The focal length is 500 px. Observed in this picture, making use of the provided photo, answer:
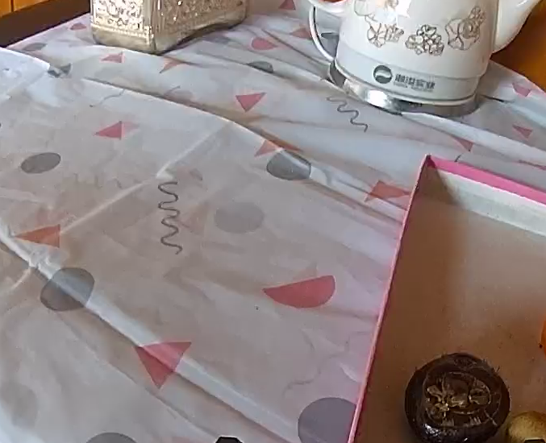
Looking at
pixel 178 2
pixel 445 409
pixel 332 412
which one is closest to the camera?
pixel 445 409

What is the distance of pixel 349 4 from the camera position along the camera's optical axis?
1.446 ft

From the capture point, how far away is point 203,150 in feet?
1.154

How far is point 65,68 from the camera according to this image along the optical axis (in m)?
0.473

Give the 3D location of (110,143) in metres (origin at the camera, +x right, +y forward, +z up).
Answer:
(-0.124, 0.360, 0.062)

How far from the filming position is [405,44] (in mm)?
408

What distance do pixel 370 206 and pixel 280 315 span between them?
0.113 meters

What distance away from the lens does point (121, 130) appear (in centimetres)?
37.7

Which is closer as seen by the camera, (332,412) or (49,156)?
(332,412)

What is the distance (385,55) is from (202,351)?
321 millimetres

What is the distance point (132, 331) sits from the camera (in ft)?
0.729

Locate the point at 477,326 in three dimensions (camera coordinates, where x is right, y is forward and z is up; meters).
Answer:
(0.105, 0.236, -0.053)

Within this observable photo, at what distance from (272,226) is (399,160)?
12.2 cm

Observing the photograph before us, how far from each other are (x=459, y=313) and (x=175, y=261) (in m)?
0.153

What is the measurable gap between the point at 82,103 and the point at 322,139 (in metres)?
0.217

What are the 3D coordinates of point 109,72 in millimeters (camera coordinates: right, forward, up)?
(-169, 469, 154)

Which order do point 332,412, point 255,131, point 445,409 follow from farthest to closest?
point 255,131 → point 332,412 → point 445,409

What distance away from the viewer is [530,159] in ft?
1.187

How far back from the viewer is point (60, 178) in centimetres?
32.4

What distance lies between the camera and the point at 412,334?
22.8 cm

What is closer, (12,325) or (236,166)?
(12,325)

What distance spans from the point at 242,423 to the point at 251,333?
0.159ft

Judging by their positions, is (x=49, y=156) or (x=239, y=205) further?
(x=49, y=156)
